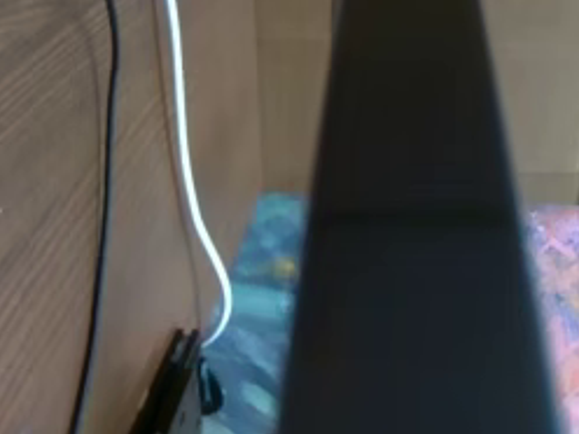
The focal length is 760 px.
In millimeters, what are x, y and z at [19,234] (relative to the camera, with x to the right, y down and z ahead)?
(-129, 8, 395)

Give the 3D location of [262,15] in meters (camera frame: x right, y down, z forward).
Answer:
(-0.030, -0.249, 0.945)

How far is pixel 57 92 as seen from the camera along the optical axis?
0.43 m

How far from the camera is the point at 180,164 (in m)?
0.63

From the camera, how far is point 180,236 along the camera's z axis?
66.7cm

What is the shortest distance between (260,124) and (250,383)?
0.40 metres

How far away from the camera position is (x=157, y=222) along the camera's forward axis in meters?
0.60

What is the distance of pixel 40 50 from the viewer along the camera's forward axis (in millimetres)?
403

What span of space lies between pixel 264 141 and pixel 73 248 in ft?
1.91

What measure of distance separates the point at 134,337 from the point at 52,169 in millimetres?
176

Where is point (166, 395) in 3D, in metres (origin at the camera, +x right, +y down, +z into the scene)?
(-0.090, 0.136, 0.604)

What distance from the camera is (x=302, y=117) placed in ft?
3.29

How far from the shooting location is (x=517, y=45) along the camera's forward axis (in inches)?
35.87

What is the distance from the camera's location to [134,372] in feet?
1.85

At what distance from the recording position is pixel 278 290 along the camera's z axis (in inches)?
44.48

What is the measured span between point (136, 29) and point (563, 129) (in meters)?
0.62
